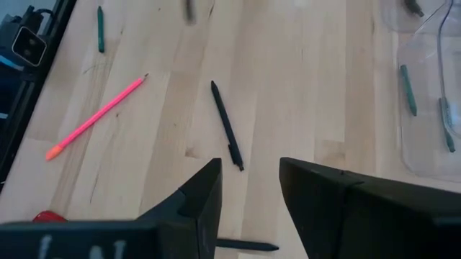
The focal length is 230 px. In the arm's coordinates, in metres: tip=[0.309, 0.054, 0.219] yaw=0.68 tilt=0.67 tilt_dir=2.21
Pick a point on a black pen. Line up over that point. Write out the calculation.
Black pen: pixel (235, 157)
Where the gripper would land: (233, 191)
Offset right in the image ≈ 0.004 m
Offset up in the image ≈ 0.047 m
Image right, in the arm's axes = (cos(yaw), sin(yaw)) = (cos(0.68), sin(0.68)) = (0.778, 0.629)
Image up, in the arm's axes = (-sin(yaw), cos(yaw)) = (-0.629, 0.778)
Move = offset right * image right + offset up * image up = 0.004 * (0.778, 0.629) + 0.047 * (-0.629, 0.778) = (-0.026, 0.039) m
Target = tip + move = (0.309, 0.054) + (-0.026, 0.039) = (0.283, 0.093) m
Distance to move = sqrt((-0.026)^2 + 0.039^2) = 0.047 m
Lined up before moving (within 0.02 m)? 0.047 >= 0.02, so no
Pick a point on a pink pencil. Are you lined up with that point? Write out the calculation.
Pink pencil: pixel (53, 152)
Where the gripper would land: (233, 191)
Offset right in the image ≈ -0.254 m
Offset up in the image ≈ 0.050 m
Image right, in the arm's axes = (cos(yaw), sin(yaw)) = (cos(0.68), sin(0.68)) = (0.778, 0.629)
Image up, in the arm's axes = (-sin(yaw), cos(yaw)) = (-0.629, 0.778)
Move = offset right * image right + offset up * image up = -0.254 * (0.778, 0.629) + 0.050 * (-0.629, 0.778) = (-0.229, -0.121) m
Target = tip + move = (0.309, 0.054) + (-0.229, -0.121) = (0.080, -0.067) m
Distance to move = sqrt((-0.229)^2 + (-0.121)^2) = 0.259 m
Lined up (within 0.02 m)? 0.259 >= 0.02, so no
